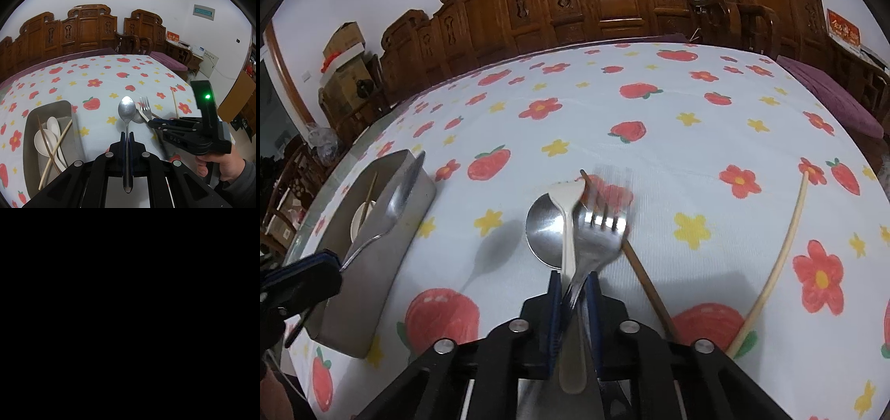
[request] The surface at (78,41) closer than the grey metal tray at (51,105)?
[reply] no
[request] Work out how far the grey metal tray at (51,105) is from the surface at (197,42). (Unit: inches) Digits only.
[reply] 83
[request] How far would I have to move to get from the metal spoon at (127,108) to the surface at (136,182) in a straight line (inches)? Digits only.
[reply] 5
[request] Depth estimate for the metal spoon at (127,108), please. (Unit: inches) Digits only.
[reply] 6
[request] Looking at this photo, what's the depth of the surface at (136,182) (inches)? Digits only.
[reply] 6
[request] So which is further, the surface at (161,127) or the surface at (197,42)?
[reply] surface at (197,42)
